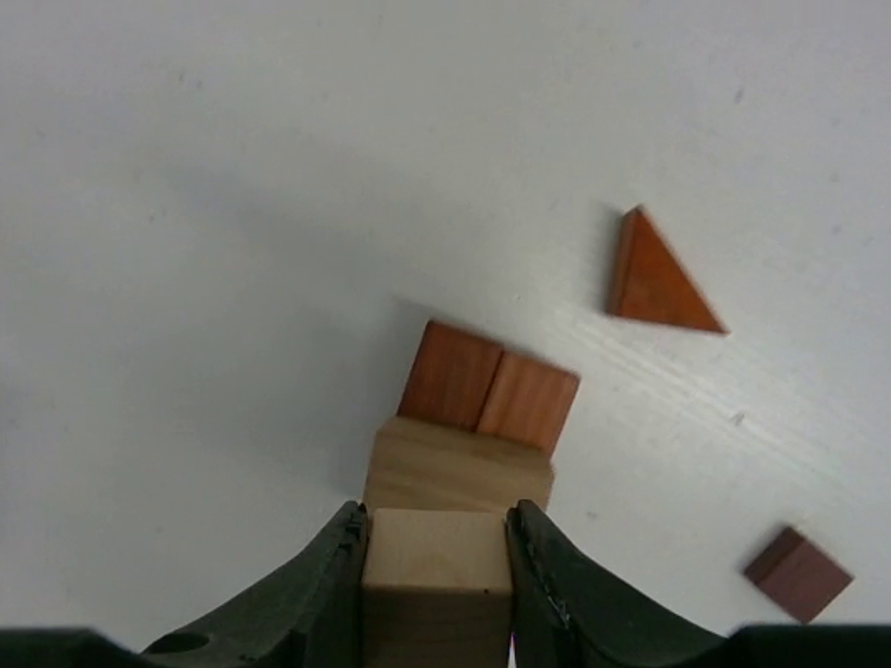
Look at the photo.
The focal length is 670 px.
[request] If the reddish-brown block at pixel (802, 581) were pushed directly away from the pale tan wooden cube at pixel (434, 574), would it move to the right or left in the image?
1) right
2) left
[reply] 1
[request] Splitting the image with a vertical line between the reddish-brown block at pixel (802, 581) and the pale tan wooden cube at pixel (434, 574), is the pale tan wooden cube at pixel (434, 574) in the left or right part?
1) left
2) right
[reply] 1
